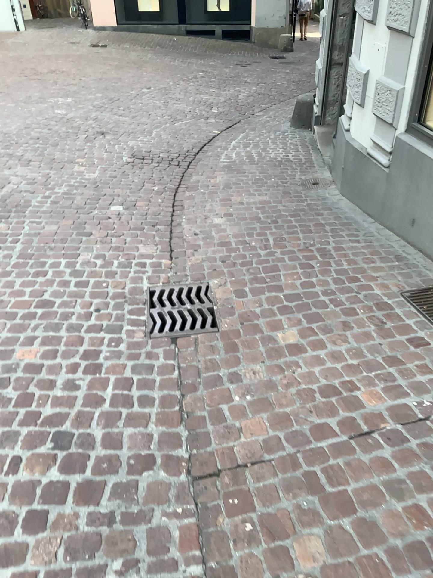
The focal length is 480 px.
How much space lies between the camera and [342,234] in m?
3.37

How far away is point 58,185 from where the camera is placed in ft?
13.9

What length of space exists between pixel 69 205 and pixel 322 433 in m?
2.82

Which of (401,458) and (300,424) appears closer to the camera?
(401,458)

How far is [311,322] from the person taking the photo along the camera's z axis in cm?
249

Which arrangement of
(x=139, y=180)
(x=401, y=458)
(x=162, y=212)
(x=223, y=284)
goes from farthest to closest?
(x=139, y=180)
(x=162, y=212)
(x=223, y=284)
(x=401, y=458)

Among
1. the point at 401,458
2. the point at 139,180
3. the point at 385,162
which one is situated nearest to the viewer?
the point at 401,458

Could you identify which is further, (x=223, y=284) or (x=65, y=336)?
(x=223, y=284)

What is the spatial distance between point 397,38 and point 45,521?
320 centimetres

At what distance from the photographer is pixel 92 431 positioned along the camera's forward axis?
1.88 metres

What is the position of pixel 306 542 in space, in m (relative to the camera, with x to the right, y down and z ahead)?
(0.28, 0.80, 1.49)

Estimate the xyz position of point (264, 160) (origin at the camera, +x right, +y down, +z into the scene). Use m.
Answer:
(0.49, -1.25, 4.93)

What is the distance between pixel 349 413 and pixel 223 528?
0.69 metres

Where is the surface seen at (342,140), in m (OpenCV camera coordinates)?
(1.05, -1.18, 3.99)

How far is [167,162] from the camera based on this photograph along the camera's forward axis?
4.88 meters

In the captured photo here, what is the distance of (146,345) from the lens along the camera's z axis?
7.83 feet

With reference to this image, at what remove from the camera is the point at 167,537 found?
4.98 feet

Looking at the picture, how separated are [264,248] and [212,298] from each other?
66 centimetres

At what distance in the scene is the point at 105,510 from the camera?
159 cm

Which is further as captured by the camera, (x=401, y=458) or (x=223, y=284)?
(x=223, y=284)

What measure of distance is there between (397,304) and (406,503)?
47.7 inches

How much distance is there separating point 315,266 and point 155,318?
1062 millimetres

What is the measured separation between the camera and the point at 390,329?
2.39 meters
